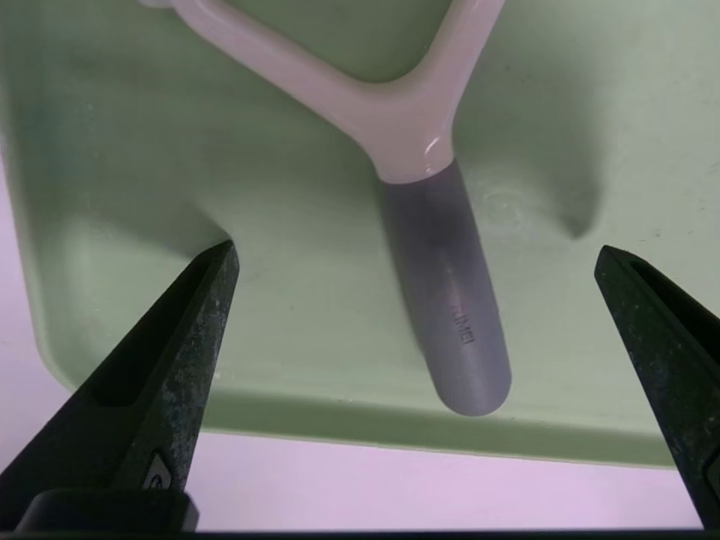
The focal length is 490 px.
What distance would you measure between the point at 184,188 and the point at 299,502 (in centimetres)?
16.2

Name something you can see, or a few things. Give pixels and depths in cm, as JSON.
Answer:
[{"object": "peeler", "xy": [442, 277], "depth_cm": 11.2}]

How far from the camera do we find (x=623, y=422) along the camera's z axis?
0.20 metres

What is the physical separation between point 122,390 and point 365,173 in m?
0.07

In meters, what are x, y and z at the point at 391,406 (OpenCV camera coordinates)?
(0.012, 0.049, 0.172)

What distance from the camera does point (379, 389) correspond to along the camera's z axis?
166 millimetres

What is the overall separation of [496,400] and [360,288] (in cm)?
5.4

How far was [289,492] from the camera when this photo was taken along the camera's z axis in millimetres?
209

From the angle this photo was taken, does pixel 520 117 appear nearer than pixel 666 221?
Yes

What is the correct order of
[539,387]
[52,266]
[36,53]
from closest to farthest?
[36,53]
[52,266]
[539,387]

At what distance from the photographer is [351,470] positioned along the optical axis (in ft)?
0.67

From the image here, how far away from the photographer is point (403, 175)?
10.0cm

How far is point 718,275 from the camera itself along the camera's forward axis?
0.14 metres

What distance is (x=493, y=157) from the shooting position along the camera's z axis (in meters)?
0.11

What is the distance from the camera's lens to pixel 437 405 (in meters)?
0.17

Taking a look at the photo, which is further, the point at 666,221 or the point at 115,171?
the point at 666,221

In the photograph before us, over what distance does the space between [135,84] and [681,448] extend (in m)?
0.13

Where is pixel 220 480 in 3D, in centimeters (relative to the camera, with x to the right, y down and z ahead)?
(-5.7, 8.6, 19.9)
